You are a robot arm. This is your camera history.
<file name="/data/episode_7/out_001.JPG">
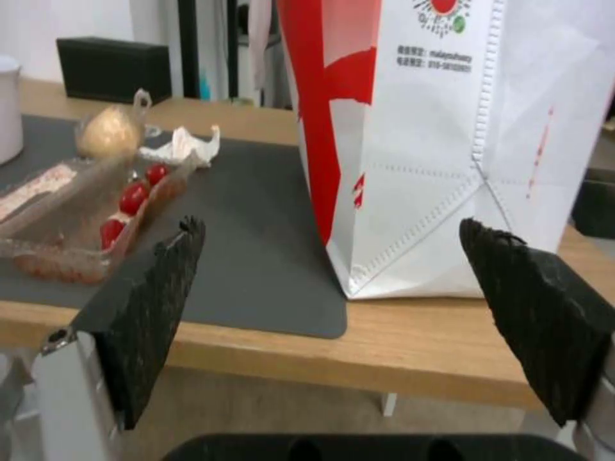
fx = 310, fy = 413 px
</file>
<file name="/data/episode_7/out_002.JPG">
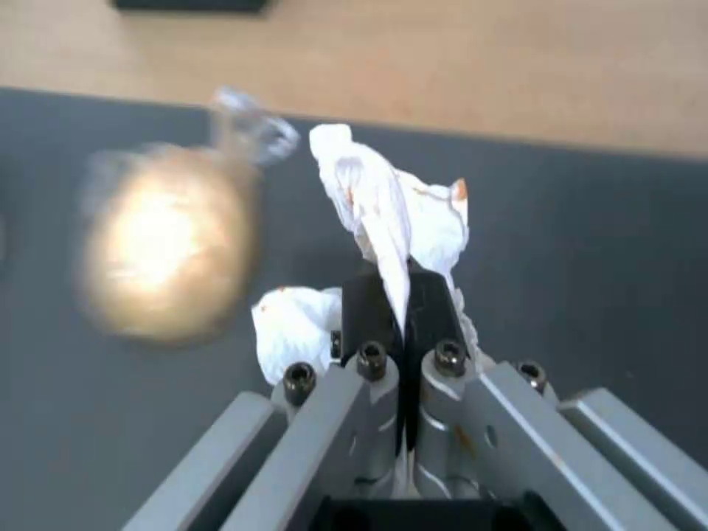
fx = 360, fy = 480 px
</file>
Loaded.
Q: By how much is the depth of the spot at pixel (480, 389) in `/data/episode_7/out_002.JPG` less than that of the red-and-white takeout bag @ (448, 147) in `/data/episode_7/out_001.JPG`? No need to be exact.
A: 17 centimeters.
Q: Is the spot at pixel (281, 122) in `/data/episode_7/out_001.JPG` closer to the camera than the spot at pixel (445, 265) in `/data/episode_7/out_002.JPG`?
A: Nope.
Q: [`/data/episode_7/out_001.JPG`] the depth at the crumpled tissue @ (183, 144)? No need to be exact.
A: ~48 centimeters.
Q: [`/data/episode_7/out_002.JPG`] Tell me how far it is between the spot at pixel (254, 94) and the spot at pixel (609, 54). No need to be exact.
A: ~27 centimeters.
